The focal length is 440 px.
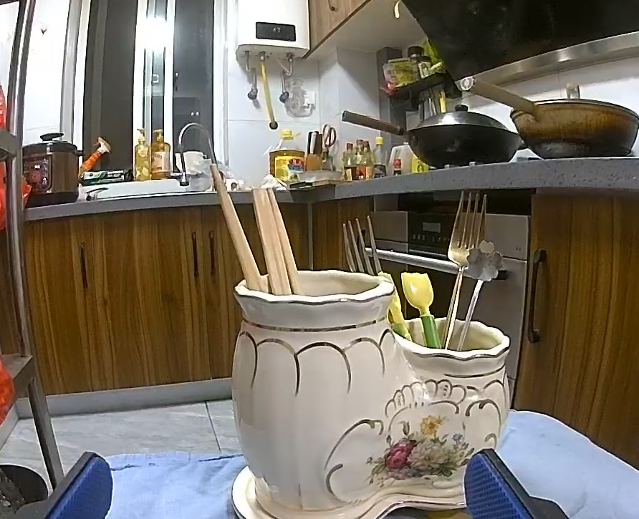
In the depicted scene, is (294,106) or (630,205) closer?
(630,205)

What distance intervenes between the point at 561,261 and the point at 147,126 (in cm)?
199.5

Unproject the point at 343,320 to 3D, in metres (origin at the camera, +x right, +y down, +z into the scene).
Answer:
(0.011, 0.027, 0.200)

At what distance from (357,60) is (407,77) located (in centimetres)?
36.0

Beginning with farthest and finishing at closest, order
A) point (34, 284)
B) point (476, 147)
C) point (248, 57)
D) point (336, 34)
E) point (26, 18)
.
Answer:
1. point (248, 57)
2. point (336, 34)
3. point (34, 284)
4. point (476, 147)
5. point (26, 18)

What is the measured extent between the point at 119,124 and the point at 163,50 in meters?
0.461

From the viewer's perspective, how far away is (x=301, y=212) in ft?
5.312

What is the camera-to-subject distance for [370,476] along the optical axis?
214 millimetres

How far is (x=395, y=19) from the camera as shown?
158.4cm

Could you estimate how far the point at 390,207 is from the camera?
1.147 m

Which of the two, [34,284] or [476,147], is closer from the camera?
[476,147]

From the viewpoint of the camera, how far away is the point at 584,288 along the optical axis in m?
0.561

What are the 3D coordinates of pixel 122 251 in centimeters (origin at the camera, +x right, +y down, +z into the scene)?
(-67.2, -4.4, 141.9)

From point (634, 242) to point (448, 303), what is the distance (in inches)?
17.99

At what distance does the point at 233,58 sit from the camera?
2.023 meters

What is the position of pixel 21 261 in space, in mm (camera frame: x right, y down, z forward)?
(-560, -18, 700)

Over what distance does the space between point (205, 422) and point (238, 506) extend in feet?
4.291

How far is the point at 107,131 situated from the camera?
196.4cm

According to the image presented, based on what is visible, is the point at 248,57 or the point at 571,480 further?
the point at 248,57

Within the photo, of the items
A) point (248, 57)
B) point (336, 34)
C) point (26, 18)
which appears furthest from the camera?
point (248, 57)

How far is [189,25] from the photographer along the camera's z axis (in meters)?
2.066

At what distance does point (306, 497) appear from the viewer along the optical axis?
207 millimetres

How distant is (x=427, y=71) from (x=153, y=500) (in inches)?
67.92
